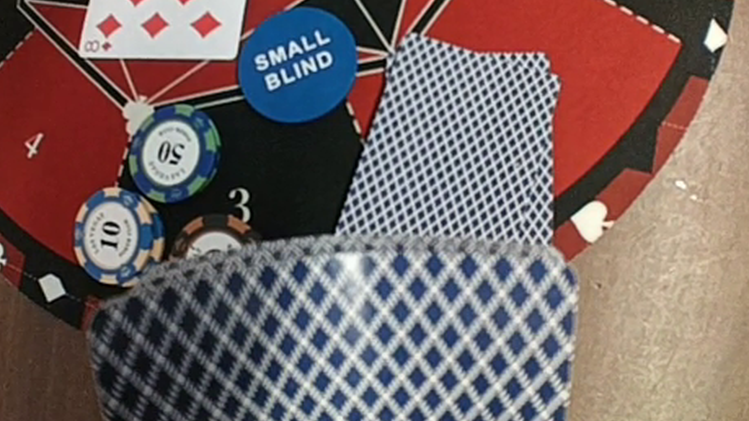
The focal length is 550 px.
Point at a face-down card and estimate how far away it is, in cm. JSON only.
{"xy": [454, 142], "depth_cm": 19.5}
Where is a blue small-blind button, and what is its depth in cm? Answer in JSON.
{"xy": [297, 66], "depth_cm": 21.2}
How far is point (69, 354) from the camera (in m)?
0.209
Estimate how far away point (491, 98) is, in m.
0.197
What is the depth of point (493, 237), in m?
0.184
